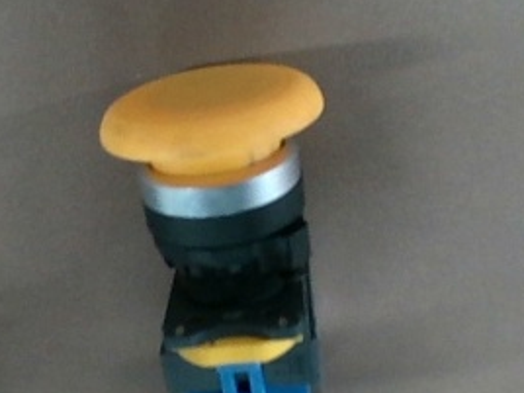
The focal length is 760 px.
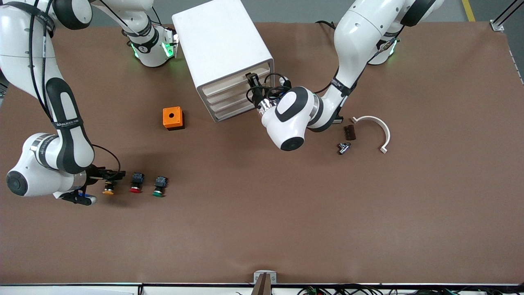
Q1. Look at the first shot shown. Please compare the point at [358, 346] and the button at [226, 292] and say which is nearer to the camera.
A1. button at [226, 292]

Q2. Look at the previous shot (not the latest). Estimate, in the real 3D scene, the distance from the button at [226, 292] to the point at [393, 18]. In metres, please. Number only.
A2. 0.060

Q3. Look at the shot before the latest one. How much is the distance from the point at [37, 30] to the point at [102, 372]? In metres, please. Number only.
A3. 0.082

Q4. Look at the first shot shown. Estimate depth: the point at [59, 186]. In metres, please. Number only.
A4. 0.161

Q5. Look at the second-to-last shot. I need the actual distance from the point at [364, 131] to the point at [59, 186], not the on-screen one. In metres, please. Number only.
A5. 0.065

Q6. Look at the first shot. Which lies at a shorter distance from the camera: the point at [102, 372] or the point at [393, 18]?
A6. point at [393, 18]

